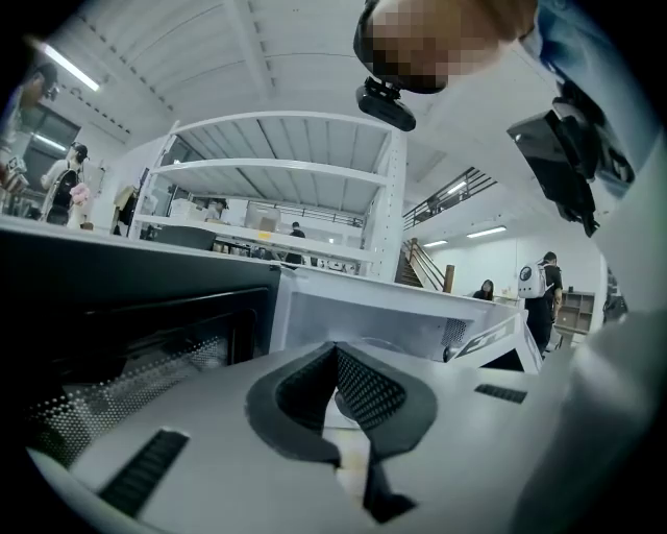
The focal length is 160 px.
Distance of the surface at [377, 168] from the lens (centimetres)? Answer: The camera is 112.5 cm from the surface at [377, 168].
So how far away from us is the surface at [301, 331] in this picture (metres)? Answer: 0.423 m from the camera.
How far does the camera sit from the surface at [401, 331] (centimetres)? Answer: Roughly 40.3 cm.
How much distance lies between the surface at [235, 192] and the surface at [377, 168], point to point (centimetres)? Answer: It comes to 125.2 cm.
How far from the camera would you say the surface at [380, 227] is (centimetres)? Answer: Around 76.2 cm.
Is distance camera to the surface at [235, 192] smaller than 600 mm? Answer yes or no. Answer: No.
